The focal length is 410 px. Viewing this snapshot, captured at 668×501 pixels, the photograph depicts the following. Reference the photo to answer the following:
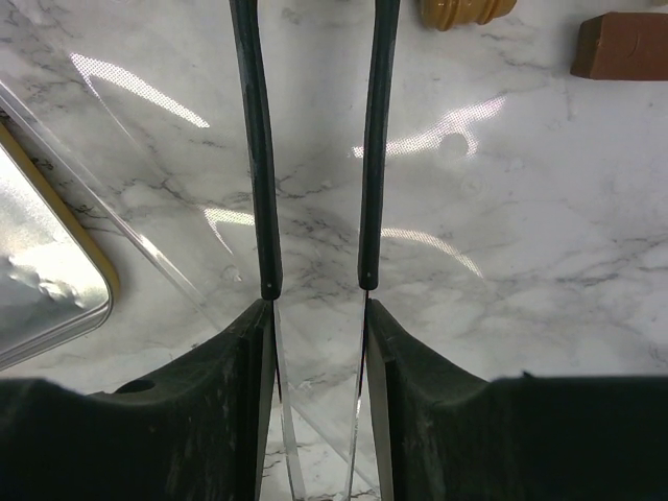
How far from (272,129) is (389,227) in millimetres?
64

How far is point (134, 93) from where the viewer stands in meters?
0.152

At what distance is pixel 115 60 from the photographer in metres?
0.147

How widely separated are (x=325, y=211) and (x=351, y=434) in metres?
0.132

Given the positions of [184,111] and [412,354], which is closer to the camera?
[412,354]

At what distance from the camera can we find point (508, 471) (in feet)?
0.103

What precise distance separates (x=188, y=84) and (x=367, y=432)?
19.5 cm

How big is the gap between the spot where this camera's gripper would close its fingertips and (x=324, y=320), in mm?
50

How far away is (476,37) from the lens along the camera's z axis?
5.92 inches

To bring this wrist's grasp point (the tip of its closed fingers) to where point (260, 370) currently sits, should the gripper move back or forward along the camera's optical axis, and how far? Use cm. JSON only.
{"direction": "back", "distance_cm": 4.1}

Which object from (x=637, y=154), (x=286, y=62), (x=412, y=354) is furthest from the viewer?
(x=637, y=154)

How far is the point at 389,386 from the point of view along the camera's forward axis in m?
0.076

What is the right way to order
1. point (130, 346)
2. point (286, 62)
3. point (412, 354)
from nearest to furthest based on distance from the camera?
point (412, 354) < point (286, 62) < point (130, 346)

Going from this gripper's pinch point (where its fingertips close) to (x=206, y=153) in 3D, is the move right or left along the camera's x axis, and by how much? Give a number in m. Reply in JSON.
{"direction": "left", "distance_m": 0.046}

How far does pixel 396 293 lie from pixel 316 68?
0.104 metres

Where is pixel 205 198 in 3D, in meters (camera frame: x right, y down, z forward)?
(-0.055, -0.023, 0.170)

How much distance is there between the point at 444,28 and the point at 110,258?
6.40 inches

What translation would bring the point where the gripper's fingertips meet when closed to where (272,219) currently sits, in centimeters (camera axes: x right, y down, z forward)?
(-1.4, -3.0, -2.4)

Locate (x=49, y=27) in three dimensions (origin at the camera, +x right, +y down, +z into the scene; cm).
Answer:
(-10.1, -7.9, 14.2)

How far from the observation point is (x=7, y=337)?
189 millimetres

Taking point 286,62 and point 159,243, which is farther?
point 159,243

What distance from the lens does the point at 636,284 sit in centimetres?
19.9

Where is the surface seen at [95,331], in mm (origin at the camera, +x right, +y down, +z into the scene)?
(-115, 37, 193)

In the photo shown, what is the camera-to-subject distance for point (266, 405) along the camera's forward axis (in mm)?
120

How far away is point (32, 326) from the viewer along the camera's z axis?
18.8 cm

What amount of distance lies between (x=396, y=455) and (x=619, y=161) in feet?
0.556
